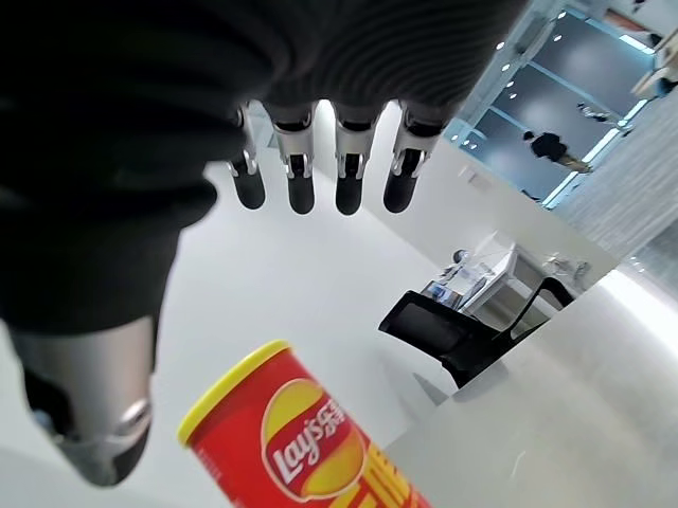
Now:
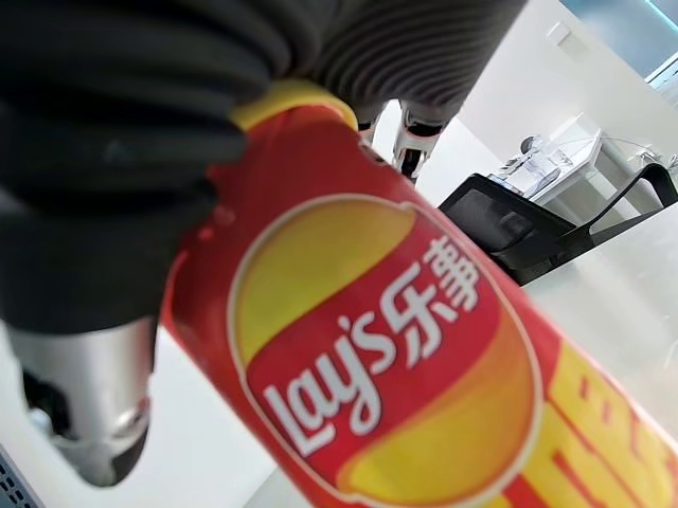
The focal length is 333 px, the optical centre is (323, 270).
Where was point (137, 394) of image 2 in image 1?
on the gripper
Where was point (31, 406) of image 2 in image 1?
on the gripper
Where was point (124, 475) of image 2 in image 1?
on the gripper
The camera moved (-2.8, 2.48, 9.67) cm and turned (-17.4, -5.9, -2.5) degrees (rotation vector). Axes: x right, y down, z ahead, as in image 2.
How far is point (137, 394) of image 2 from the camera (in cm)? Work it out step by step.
Match in image 1: it moves with the camera, so can't triangulate
Estimated depth ~ 6.8 cm
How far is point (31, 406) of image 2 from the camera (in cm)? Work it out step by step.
Match in image 1: it moves with the camera, so can't triangulate
Estimated depth ~ 6.3 cm
